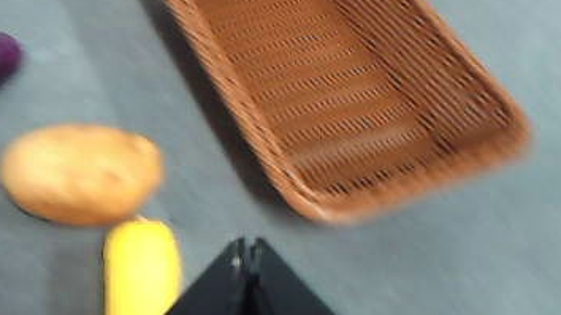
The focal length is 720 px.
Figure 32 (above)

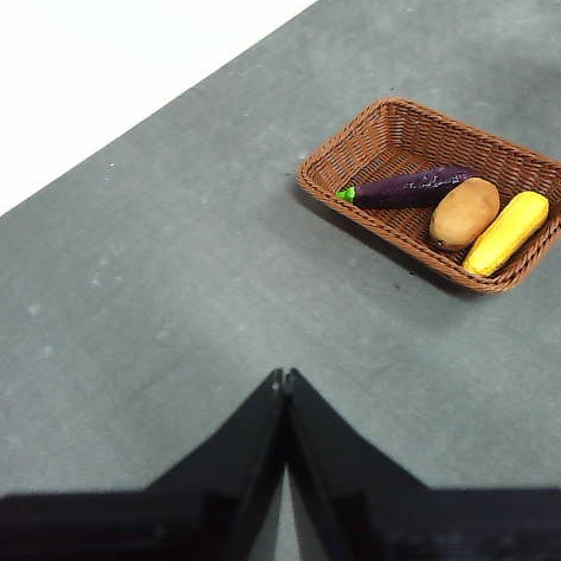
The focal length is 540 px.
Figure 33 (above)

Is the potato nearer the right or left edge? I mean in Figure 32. left
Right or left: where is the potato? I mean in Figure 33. right
